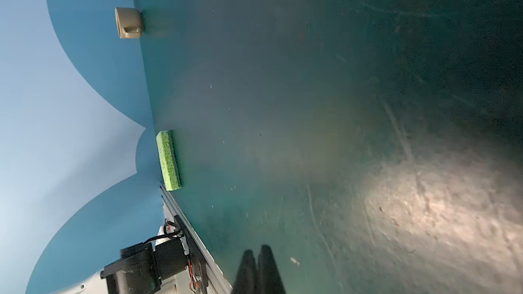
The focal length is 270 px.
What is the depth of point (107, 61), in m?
0.739
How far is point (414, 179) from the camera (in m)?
0.117
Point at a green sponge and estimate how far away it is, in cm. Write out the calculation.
Pixel: (164, 138)
Edge pixels: (162, 131), (173, 189)
Span in pixels = sqrt((173 - 162)^2 + (189 - 131)^2) = 59 px
Real span: about 11.4 cm
Distance = focal length * real span / span in pixels = 270 * 11.4 / 59 = 52.2 cm
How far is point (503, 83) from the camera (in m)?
0.086
